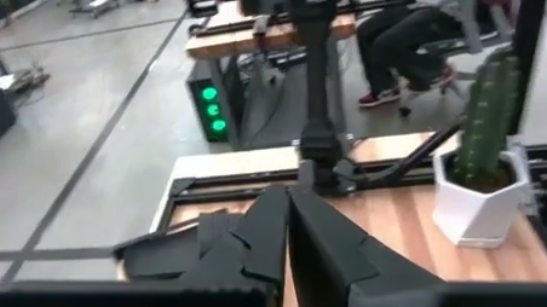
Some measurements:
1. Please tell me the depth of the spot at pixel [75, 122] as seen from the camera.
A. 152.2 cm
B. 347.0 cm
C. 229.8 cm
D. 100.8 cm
B
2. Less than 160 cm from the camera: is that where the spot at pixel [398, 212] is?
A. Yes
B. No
A
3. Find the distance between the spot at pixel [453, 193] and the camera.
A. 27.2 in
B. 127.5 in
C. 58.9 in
A
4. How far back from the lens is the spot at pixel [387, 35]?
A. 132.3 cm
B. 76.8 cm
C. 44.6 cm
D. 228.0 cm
D
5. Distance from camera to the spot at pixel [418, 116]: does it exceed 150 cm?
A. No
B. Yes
B
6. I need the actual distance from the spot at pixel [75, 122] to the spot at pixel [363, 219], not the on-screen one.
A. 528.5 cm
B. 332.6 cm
B
